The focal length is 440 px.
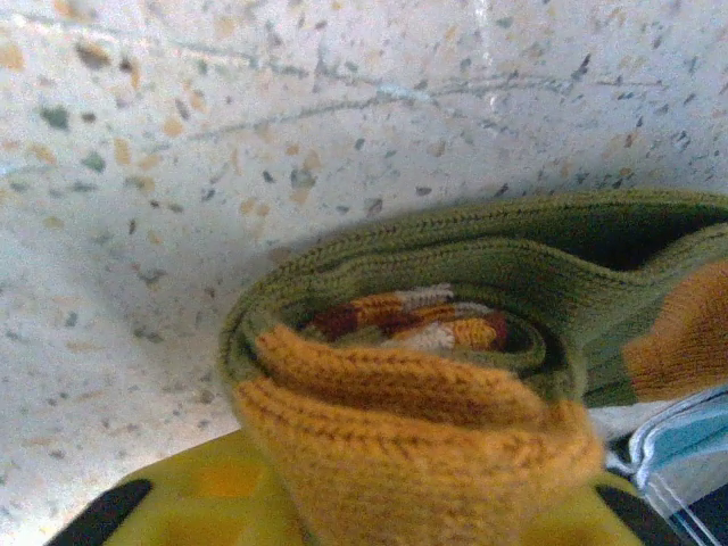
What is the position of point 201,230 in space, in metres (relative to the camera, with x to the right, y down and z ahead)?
(-0.024, -0.006, 0.065)

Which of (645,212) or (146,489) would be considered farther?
(645,212)

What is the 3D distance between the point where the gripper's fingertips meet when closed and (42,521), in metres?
0.07

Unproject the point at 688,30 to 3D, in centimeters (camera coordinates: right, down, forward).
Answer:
(5.6, -4.1, 7.5)

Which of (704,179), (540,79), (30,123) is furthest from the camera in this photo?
(704,179)

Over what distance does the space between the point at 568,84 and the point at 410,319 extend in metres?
0.05

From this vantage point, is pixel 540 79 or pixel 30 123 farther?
pixel 540 79

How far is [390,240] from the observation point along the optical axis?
7.7 centimetres

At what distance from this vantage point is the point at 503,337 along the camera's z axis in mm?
84

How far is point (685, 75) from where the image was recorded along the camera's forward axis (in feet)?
0.27

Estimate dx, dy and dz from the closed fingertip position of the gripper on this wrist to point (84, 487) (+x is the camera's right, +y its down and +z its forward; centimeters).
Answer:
(-6.1, 1.2, 0.1)

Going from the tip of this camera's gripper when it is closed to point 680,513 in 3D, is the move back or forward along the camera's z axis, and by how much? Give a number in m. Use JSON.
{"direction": "forward", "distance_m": 0.577}

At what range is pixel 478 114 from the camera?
0.07 metres

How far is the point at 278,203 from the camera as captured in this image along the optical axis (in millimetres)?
67

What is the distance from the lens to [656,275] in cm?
8.2

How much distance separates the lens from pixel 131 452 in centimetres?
9.3

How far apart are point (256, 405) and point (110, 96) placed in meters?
0.04

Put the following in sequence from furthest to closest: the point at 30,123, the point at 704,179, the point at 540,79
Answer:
1. the point at 704,179
2. the point at 540,79
3. the point at 30,123

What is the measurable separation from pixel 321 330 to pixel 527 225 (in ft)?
0.14

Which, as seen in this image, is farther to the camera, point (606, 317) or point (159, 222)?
point (606, 317)

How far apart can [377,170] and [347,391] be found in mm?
34

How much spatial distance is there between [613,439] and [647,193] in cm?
20.0

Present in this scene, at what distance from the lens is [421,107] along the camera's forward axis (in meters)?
0.07

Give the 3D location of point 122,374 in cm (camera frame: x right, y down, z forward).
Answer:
(-4.3, 1.8, 7.8)

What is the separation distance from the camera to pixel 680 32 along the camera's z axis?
75mm

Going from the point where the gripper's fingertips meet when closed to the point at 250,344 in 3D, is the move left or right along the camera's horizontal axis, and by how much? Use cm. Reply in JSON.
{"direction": "left", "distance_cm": 1.9}

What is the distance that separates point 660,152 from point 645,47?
2.8 cm
